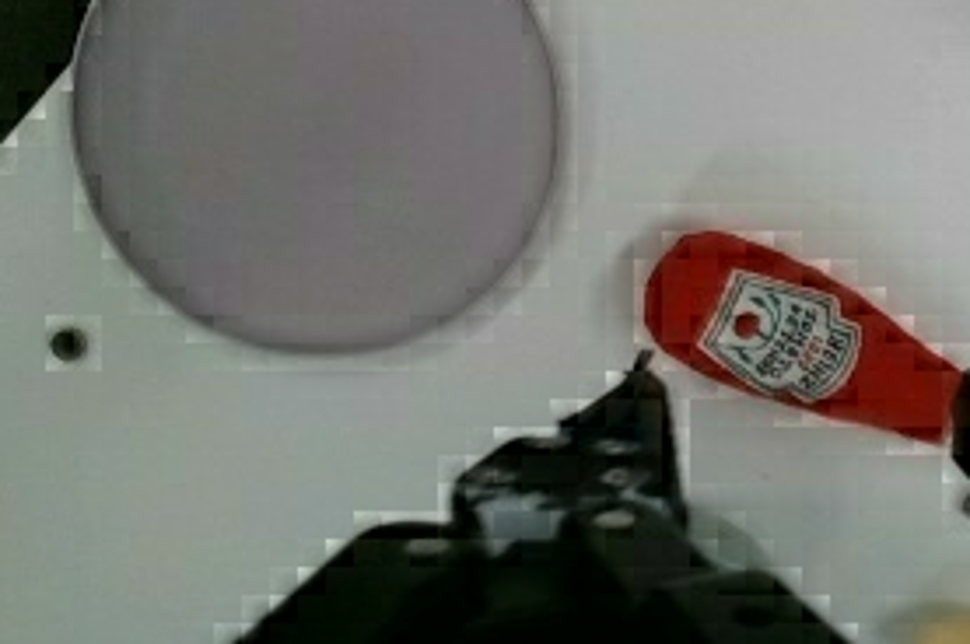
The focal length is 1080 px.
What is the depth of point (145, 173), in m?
0.512
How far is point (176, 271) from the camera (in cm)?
51.7
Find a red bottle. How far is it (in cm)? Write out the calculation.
Pixel: (803, 344)
Opposite edges: (779, 401), (828, 278)
Size in pixels = √((828 − 779)² + (401 − 278)²) = 132 px
Physical size ≈ 6.4 cm
Depth = focal length × physical size ÷ size in pixels = 1080 × 6.4 ÷ 132 = 52.4 cm
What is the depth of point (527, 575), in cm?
10.8
